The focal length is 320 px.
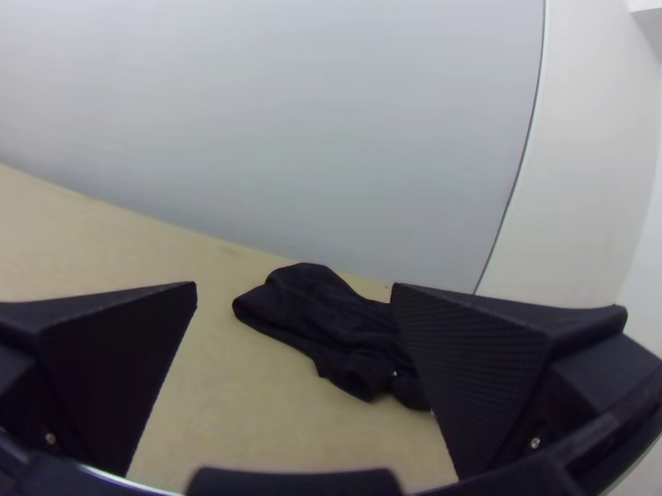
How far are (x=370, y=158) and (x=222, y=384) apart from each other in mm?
491

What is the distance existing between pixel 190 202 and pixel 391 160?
1.329ft

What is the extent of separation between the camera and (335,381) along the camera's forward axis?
29.1 cm

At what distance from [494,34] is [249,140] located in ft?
2.020

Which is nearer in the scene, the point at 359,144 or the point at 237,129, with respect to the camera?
the point at 237,129

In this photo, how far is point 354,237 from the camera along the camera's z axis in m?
0.649

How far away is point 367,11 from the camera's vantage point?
489mm

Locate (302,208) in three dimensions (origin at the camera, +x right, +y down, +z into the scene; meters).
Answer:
(-0.056, -0.076, 0.609)

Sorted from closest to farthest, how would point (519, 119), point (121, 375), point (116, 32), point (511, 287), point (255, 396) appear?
point (121, 375) < point (255, 396) < point (116, 32) < point (519, 119) < point (511, 287)

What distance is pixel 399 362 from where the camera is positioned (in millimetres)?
301

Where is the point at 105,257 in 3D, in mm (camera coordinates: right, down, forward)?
(-288, 21, 333)

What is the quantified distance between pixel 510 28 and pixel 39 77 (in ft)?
3.706

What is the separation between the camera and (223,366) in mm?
263

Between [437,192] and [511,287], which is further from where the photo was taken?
[511,287]

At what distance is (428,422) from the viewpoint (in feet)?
0.887

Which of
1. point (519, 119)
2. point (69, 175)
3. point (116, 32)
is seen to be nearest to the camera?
point (116, 32)

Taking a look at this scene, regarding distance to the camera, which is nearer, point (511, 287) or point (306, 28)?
point (306, 28)

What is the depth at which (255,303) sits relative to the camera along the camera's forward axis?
1.116 feet

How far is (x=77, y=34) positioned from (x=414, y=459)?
88.9 cm

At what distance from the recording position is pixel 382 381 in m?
0.280

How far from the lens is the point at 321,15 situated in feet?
1.574

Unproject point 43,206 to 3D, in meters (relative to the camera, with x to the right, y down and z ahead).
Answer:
(-0.477, -0.053, 0.362)

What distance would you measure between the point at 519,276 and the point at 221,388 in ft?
2.715
